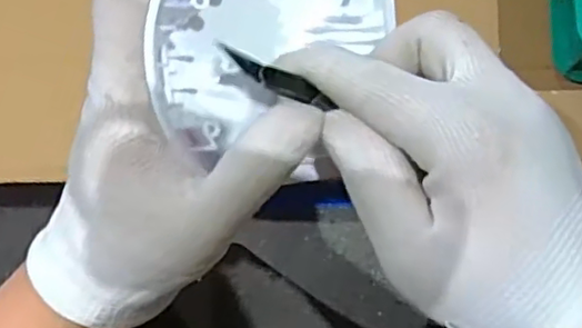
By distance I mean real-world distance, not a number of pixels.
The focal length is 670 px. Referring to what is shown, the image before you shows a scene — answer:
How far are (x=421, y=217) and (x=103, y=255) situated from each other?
0.354 ft

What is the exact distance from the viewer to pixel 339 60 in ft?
0.751

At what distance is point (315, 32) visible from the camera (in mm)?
261

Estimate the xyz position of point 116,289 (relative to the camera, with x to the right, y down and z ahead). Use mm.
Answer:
(-57, 42, 250)

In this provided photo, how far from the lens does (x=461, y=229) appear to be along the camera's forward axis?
0.202 meters

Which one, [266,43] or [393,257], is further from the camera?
[266,43]

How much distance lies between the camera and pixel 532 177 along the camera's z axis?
0.202 metres

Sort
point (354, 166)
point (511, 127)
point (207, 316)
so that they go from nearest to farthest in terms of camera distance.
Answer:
point (511, 127) < point (354, 166) < point (207, 316)

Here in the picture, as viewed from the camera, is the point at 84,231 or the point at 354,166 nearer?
the point at 354,166

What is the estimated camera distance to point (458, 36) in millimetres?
225

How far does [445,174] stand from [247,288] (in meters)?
0.598

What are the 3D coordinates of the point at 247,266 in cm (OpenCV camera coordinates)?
(-4.4, 11.3, 78.3)

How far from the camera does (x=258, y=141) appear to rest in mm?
230

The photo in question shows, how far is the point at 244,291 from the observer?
2.560 ft

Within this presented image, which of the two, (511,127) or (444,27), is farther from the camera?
(444,27)

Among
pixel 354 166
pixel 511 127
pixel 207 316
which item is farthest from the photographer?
pixel 207 316

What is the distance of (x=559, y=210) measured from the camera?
0.206 metres

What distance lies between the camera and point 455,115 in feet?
0.676

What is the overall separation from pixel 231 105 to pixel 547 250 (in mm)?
124

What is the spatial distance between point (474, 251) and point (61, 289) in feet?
0.478

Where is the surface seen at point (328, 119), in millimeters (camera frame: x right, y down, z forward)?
(13, -15, 231)

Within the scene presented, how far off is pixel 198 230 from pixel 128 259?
26 mm

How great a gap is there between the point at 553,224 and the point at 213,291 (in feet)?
1.995
